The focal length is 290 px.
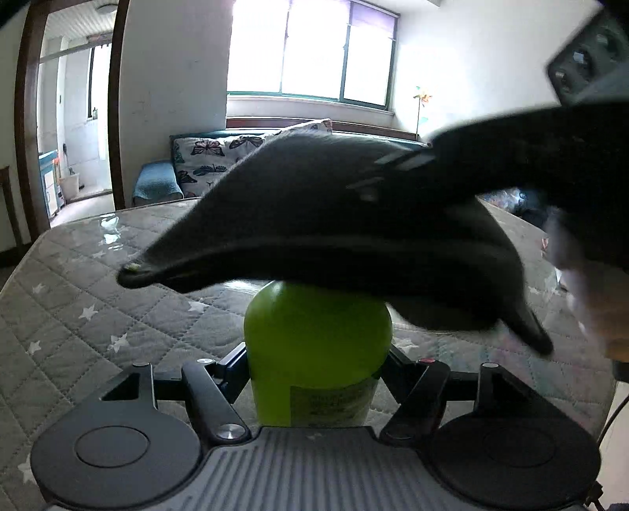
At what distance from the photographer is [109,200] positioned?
248.6 cm

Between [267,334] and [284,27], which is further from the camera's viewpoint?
[284,27]

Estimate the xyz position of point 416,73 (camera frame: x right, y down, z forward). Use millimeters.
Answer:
(1035, -2106, 2356)

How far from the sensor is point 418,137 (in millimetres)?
2634

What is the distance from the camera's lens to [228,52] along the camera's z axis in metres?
1.449

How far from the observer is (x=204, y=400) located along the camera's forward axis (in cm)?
7.3

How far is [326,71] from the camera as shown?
8.005ft

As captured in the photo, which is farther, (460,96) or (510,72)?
(460,96)

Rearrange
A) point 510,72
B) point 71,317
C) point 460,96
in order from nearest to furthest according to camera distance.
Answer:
point 71,317 < point 510,72 < point 460,96

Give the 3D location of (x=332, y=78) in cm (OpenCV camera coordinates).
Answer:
(17.4, -205.3, 251.2)

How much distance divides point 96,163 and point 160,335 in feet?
13.174

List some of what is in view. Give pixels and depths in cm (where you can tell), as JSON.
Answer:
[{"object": "window", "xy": [315, 51]}, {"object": "blue throw", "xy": [155, 183], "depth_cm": 107.8}]

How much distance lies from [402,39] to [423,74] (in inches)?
24.37

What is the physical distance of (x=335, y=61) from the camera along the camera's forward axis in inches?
95.25

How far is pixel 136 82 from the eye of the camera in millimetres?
1271

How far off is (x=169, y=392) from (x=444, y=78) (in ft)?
9.982

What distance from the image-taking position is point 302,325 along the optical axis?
0.100 m

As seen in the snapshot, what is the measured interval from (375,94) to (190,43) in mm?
2169
